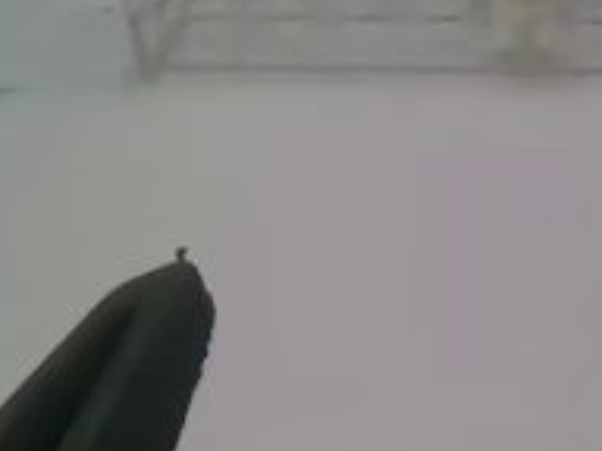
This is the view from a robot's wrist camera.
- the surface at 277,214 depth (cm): 39.4
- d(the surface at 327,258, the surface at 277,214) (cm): 3.5
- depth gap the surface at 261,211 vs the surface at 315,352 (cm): 6.7
